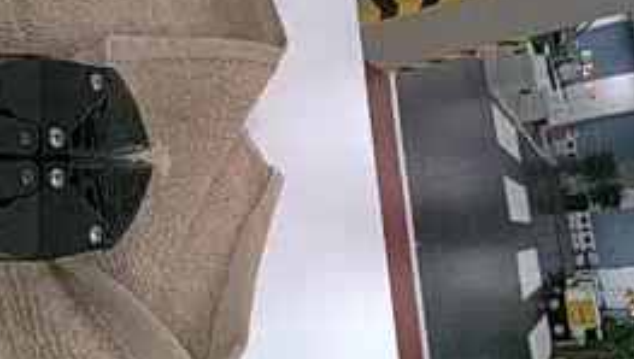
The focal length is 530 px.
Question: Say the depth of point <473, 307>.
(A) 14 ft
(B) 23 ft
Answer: A

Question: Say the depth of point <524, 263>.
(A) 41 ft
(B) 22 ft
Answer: B

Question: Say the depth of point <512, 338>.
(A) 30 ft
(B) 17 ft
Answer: B

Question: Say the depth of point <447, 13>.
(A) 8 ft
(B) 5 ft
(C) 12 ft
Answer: A

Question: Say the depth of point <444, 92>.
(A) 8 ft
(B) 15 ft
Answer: B

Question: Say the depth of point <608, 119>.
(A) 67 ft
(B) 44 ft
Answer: B

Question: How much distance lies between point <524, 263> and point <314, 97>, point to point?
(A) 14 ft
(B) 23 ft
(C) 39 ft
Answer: B

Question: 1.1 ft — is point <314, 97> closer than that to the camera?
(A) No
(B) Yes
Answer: A

